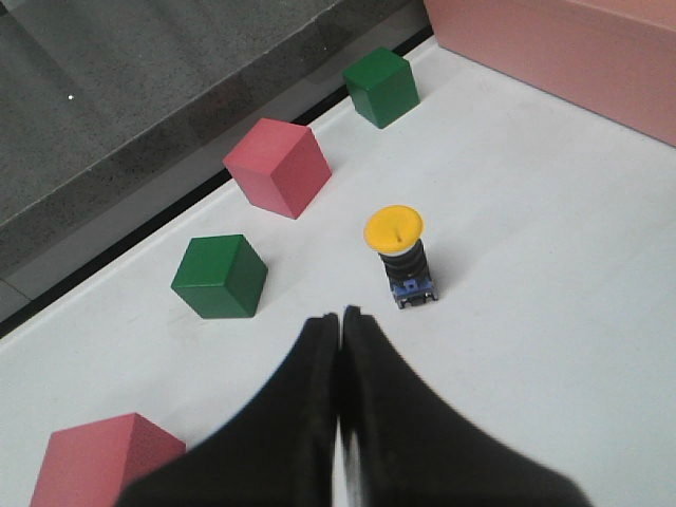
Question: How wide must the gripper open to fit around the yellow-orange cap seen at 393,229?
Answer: 35 millimetres.

